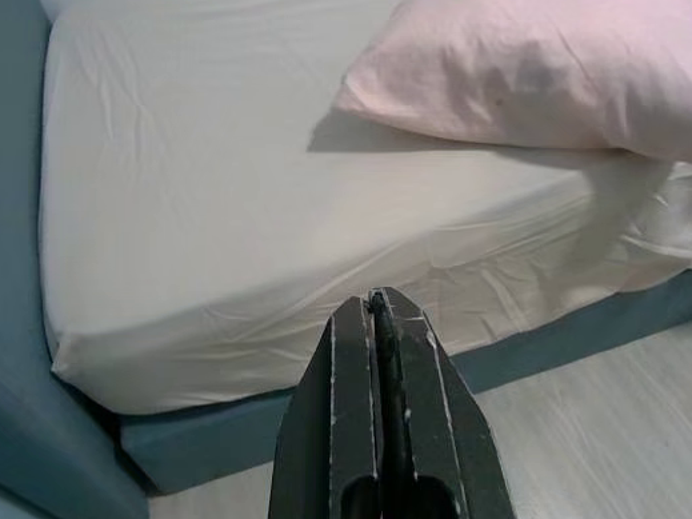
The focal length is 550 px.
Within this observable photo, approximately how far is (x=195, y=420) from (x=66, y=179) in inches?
13.87

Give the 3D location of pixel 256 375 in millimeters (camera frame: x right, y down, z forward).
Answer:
(-108, 139, 659)

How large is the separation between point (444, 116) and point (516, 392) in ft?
1.714

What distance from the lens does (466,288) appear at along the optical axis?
0.659 m

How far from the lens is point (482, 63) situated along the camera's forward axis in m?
0.585

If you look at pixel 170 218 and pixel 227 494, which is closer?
pixel 170 218

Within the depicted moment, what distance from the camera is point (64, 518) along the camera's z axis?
2.228ft

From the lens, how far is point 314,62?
82.7 cm

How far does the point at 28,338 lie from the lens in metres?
0.553

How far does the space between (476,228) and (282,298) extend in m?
0.226

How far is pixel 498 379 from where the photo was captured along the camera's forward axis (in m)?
0.914

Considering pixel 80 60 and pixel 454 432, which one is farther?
pixel 80 60

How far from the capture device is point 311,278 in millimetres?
589

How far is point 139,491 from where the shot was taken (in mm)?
787

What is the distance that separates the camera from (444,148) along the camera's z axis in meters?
0.657

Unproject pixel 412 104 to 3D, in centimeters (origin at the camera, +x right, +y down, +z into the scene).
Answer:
(7.6, -17.7, 62.6)

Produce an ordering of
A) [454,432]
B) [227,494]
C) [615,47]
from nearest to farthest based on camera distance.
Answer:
[454,432], [615,47], [227,494]

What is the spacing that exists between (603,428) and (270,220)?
637 millimetres

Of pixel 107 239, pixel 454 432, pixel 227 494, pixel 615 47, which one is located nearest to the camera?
pixel 454 432

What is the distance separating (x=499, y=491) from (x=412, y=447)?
0.012 meters

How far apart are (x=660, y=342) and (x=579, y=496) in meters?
0.323

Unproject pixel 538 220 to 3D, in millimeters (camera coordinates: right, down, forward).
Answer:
(215, -44, 618)
